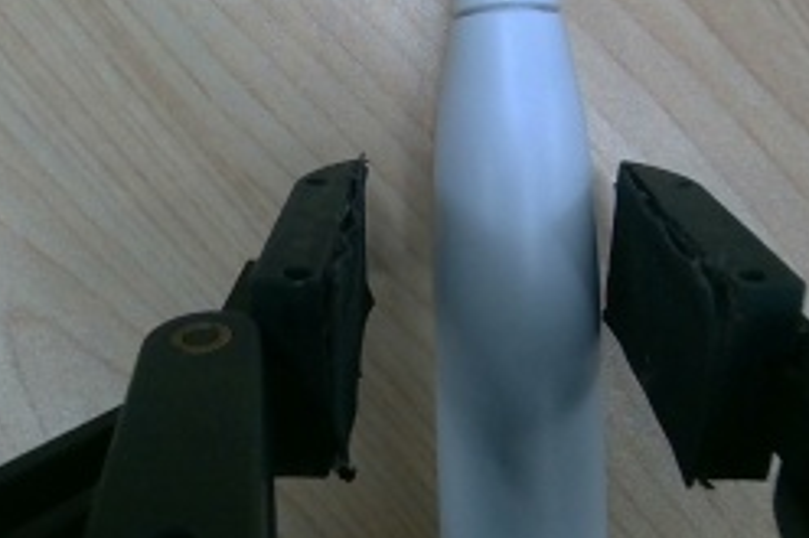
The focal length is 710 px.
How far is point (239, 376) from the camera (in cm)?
6.3
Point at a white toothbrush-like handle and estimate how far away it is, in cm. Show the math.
Location: (513, 272)
Edge pixels: (435, 173), (591, 172)
Size in the image = √((591 - 435)² + (173 - 172)²) = 156 px
Real size ≈ 2.0 cm
Distance from the camera = focal length × real size / size in the image = 710 × 2.0 / 156 = 9.1 cm
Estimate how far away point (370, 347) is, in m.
0.118
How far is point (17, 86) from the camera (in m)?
0.114
